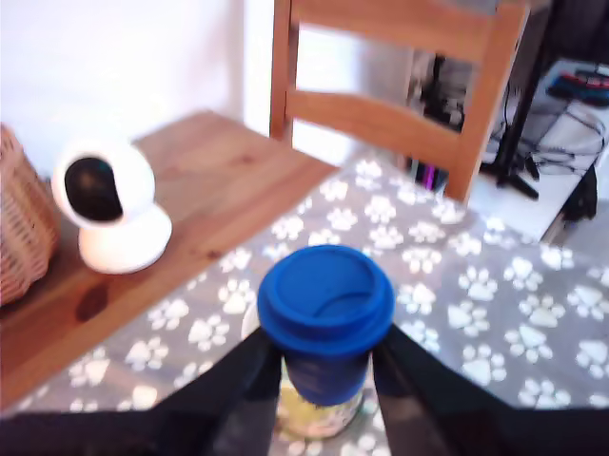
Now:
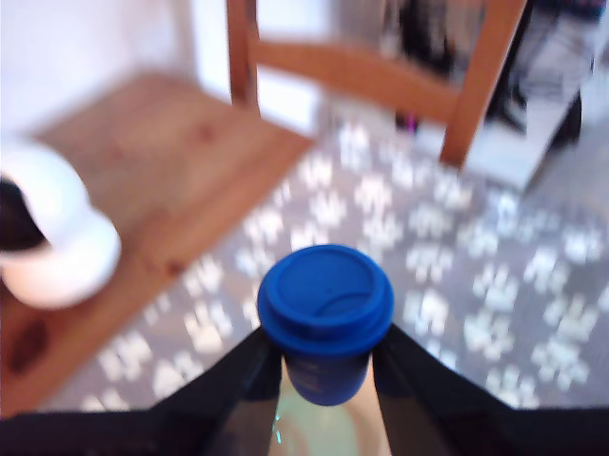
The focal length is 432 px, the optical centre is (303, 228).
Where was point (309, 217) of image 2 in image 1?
[326, 222]
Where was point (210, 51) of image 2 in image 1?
[255, 105]
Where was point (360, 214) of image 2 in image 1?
[368, 222]
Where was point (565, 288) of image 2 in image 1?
[540, 287]
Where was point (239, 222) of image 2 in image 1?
[268, 224]
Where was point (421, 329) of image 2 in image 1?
[411, 309]
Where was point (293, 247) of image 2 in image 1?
[309, 244]
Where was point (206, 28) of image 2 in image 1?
[253, 86]
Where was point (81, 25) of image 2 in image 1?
[156, 75]
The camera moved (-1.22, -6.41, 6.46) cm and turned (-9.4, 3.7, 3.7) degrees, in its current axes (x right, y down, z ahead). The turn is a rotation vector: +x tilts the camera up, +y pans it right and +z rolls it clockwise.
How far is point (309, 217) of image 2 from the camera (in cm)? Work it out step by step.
Same point in image 1: (326, 222)
Lens distortion: small
Without the rotation = (326, 222) rotated by (9.4, -3.7, -3.7) degrees = (295, 150)
Disparity in y = 150 - 217 = -67 px
Pixels from centre = 150 - 228 = -78 px
Depth = (focal length * move down - pixels from centre * move ahead) / disparity = (432 * (-6.41) - (-78) * 6.46) / (-67) = (-2769.12 - (-503.88)) / (-67) = -2265.24 / (-67) = 33.8 cm
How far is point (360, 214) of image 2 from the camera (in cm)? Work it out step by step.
Same point in image 1: (368, 222)
Lens distortion: small
Without the rotation = (368, 222) rotated by (9.4, -3.7, -3.7) degrees = (338, 147)
Disparity in y = 147 - 214 = -67 px
Pixels from centre = 147 - 228 = -81 px
Depth = (focal length * move down - pixels from centre * move ahead) / disparity = (432 * (-6.41) - (-81) * 6.46) / (-67) = (-2769.12 - (-523.26)) / (-67) = -2245.86 / (-67) = 33.5 cm
